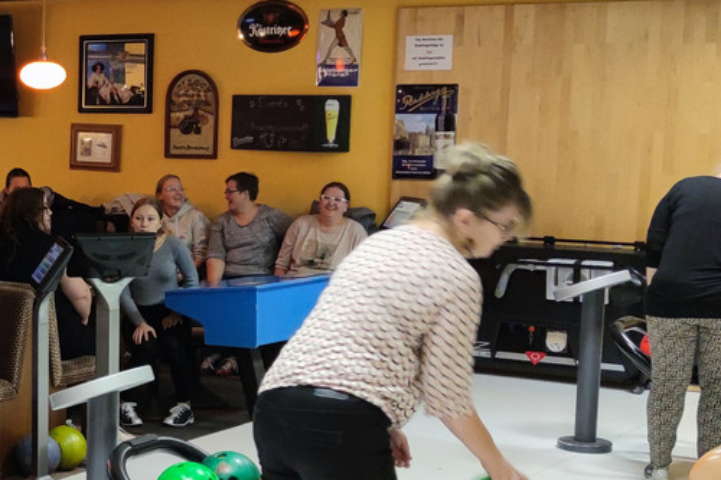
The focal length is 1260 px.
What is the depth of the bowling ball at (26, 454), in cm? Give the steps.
Opposite edges: (14, 455), (61, 455)
True span ≈ 20.2 cm
Span in pixels = 61 - 14 = 47 px
Distance from the camera = focal length × true span / span in pixels = 1260 × 20.2 / 47 = 541.5 cm
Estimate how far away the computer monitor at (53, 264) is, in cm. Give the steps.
Opposite edges: (68, 245), (36, 292)
True span ≈ 24.6 cm
Span in pixels = √((68 - 36)² + (292 - 245)²) = 57 px
Distance from the camera = focal length × true span / span in pixels = 1260 × 24.6 / 57 = 543.8 cm
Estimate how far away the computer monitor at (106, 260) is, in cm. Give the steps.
Opposite edges: (71, 257), (152, 257)
True span ≈ 34.6 cm
Span in pixels = 152 - 71 = 81 px
Distance from the camera = focal length × true span / span in pixels = 1260 × 34.6 / 81 = 538.2 cm
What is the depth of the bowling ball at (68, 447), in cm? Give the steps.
Opposite edges: (61, 424), (74, 469)
True span ≈ 21.0 cm
Span in pixels = √((74 - 61)² + (469 - 424)²) = 47 px
Distance from the camera = focal length × true span / span in pixels = 1260 × 21.0 / 47 = 563.0 cm
